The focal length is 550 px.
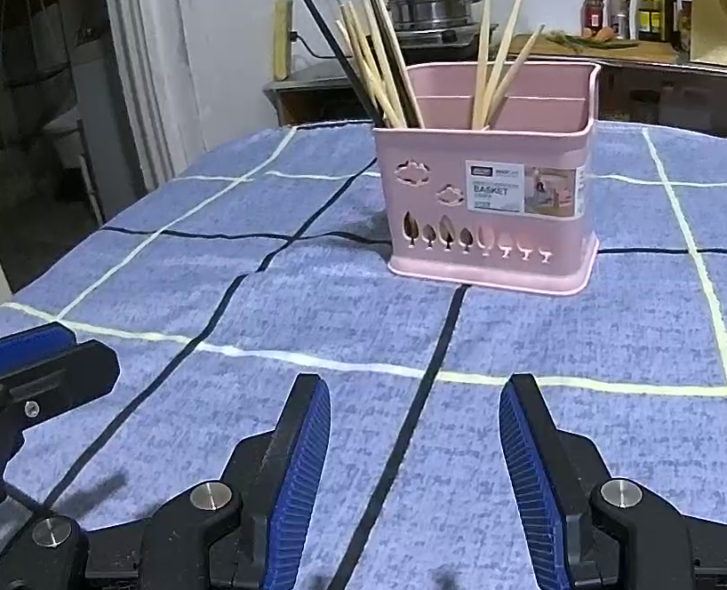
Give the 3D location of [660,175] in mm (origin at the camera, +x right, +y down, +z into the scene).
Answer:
(305, -120, 495)

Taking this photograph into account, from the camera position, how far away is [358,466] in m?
0.252

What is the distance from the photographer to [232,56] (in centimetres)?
132.3

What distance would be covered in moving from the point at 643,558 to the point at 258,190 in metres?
0.577

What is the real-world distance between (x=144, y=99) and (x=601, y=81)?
1.263m

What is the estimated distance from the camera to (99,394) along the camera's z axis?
16.4 centimetres

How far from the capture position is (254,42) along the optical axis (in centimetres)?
137.1

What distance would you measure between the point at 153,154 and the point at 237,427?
126.9cm

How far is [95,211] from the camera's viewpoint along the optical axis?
246.5 centimetres

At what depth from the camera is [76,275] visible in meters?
0.484

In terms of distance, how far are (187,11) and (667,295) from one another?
4.134 ft

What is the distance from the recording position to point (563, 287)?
1.133 ft

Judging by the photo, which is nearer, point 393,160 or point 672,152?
point 393,160

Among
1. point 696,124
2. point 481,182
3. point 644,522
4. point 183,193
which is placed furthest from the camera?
point 696,124

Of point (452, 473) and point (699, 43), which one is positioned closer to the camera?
point (452, 473)

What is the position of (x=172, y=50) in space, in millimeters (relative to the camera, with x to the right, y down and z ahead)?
(-484, -592, 1201)

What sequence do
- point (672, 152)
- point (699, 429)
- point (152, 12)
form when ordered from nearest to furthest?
point (699, 429) < point (672, 152) < point (152, 12)

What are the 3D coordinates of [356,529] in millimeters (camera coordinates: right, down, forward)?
(-4, 101, 221)

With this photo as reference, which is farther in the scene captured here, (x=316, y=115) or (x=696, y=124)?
(x=316, y=115)

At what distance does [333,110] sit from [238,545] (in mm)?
1602

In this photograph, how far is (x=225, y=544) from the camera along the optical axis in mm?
75

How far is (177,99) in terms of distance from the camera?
1259 mm

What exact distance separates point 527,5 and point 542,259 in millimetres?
1465
